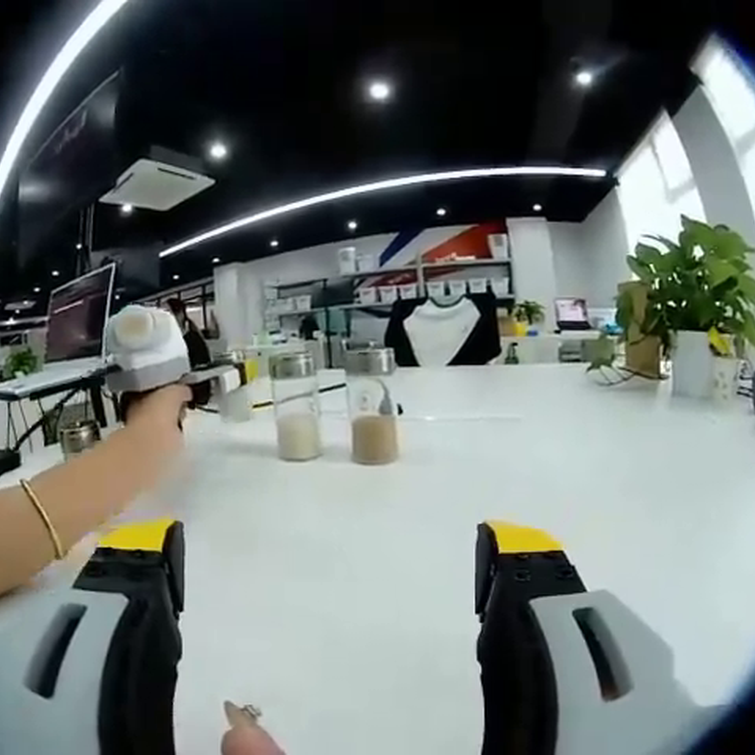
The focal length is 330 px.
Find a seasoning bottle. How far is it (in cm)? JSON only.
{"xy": [370, 368], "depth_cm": 33.6}
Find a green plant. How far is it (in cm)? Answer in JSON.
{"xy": [527, 310], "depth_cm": 270.4}
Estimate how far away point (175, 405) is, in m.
0.273
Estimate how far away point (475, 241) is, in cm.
456.1
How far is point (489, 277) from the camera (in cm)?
441.2
